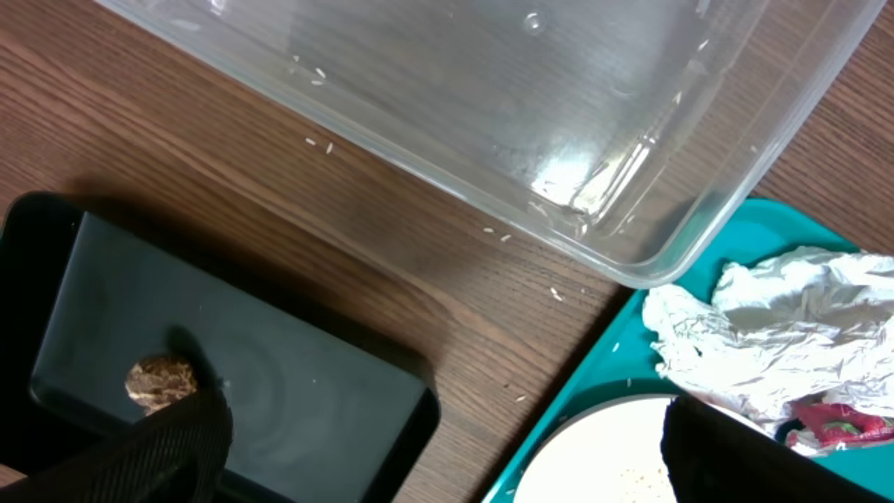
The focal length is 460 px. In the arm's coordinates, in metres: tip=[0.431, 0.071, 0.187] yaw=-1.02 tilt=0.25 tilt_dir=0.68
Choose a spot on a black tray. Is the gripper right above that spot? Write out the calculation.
Black tray: pixel (109, 301)
Spot straight below the gripper: (455, 242)
Error right in the image ≈ -0.231 m
Error up in the image ≈ -0.045 m
Image right, in the arm's axes = (cos(yaw), sin(yaw)) = (cos(-1.02), sin(-1.02)) = (0.523, -0.852)
Image up, in the arm's axes = (-sin(yaw), cos(yaw)) = (0.852, 0.523)
Move = error right × image right + error up × image up = -0.231 × (0.523, -0.852) + (-0.045) × (0.852, 0.523) = (-0.159, 0.173) m
Goal = tip + move = (0.431, 0.071) + (-0.159, 0.173) = (0.272, 0.244) m
Length of the move = √((-0.159)² + 0.173²) = 0.235 m
Lined up (within 0.02 m)? 0.235 ≥ 0.02, so no
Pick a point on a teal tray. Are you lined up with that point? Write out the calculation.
Teal tray: pixel (768, 229)
Spot straight below the gripper: (455, 242)
Error right in the image ≈ 0.184 m
Error up in the image ≈ 0.014 m
Image right, in the arm's axes = (cos(yaw), sin(yaw)) = (cos(-1.02), sin(-1.02)) = (0.523, -0.852)
Image up, in the arm's axes = (-sin(yaw), cos(yaw)) = (0.852, 0.523)
Move = error right × image right + error up × image up = 0.184 × (0.523, -0.852) + 0.014 × (0.852, 0.523) = (0.108, -0.149) m
Goal = tip + move = (0.431, 0.071) + (0.108, -0.149) = (0.539, -0.078) m
Length of the move = √(0.108² + (-0.149)²) = 0.184 m
Lined up (within 0.02 m)? 0.184 ≥ 0.02, so no
